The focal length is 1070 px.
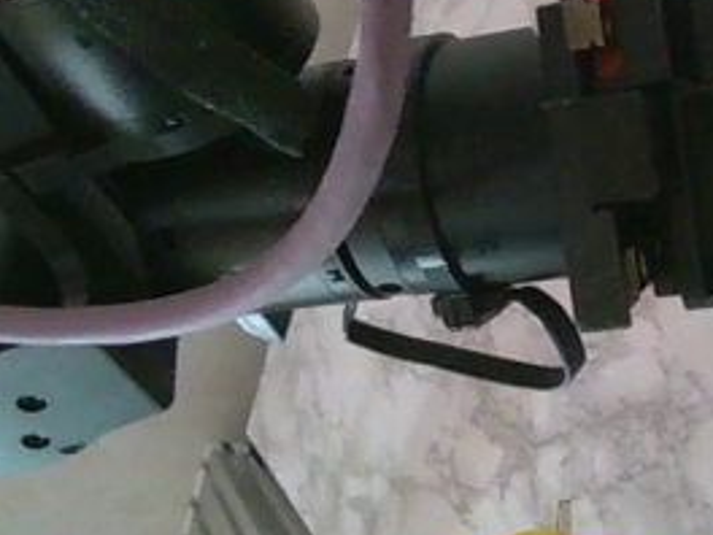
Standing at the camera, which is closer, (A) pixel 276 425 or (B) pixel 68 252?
(B) pixel 68 252

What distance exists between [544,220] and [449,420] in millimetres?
258

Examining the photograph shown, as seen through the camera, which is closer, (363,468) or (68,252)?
(68,252)

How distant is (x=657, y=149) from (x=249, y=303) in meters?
0.074

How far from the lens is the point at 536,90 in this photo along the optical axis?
20.0cm

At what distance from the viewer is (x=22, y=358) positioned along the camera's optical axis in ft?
0.760

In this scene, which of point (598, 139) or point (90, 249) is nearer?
point (598, 139)

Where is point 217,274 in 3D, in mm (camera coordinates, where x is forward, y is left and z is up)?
(229, 28, -1)

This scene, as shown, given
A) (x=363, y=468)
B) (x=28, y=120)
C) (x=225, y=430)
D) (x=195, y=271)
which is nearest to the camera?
(x=28, y=120)

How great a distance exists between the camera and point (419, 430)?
1.566ft

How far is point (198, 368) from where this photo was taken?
79.5 cm

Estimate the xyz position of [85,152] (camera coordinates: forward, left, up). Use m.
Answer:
(0.213, 0.050, 0.022)

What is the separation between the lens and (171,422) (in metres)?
0.797

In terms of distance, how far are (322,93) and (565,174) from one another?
57 millimetres

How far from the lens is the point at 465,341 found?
452mm

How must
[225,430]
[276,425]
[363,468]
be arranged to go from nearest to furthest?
1. [363,468]
2. [276,425]
3. [225,430]

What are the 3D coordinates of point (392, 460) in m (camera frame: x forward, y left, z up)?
(0.500, -0.018, -0.088)

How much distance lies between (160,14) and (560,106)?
6.8 centimetres

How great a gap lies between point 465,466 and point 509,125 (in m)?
0.251

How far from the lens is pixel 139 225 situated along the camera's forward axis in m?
0.229

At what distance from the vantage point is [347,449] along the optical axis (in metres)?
0.553

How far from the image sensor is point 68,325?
0.206 meters
